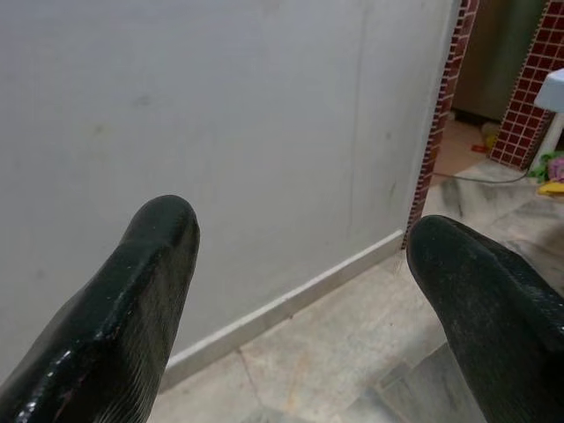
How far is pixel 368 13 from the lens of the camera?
69.9cm

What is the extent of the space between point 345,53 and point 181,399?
2.776 ft

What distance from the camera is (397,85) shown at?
0.85m

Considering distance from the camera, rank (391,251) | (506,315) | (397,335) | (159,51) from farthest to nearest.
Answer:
(391,251)
(397,335)
(159,51)
(506,315)

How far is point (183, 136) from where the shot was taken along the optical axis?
0.57 m

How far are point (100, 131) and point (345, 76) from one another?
1.592ft

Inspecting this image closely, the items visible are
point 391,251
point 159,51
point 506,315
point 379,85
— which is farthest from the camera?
point 391,251

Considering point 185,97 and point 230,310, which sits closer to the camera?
point 185,97

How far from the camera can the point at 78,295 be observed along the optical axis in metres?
0.06

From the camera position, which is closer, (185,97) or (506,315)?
(506,315)

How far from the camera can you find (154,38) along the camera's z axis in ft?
1.58

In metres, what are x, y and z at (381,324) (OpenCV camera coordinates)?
(0.269, 0.312, 0.985)

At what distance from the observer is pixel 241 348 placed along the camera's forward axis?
3.054 feet

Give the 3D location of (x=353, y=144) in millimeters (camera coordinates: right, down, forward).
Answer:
(166, -163, 848)

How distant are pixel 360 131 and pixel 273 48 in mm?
328

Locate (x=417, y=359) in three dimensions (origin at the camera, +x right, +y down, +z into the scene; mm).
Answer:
(342, 377, 908)

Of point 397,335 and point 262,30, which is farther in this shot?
point 397,335

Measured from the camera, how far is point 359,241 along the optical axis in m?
1.06

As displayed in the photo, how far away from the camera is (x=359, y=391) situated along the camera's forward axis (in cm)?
84.6

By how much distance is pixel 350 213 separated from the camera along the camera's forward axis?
0.97 m

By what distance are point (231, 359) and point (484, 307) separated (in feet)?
3.03

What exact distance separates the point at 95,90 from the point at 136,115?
2.45 inches

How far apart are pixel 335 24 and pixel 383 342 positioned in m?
0.77
